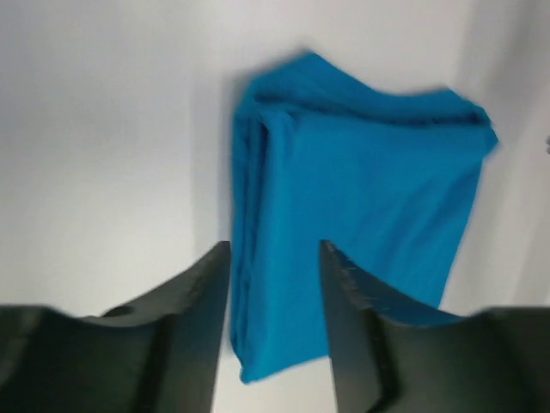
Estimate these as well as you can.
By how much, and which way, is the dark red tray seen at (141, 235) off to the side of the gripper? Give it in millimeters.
I don't see any dark red tray in this image.
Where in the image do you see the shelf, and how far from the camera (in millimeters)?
I can't answer that: there isn't a shelf in the photo.
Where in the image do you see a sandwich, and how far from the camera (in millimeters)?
There isn't a sandwich in this view.
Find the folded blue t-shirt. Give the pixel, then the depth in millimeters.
(361, 180), 232 mm
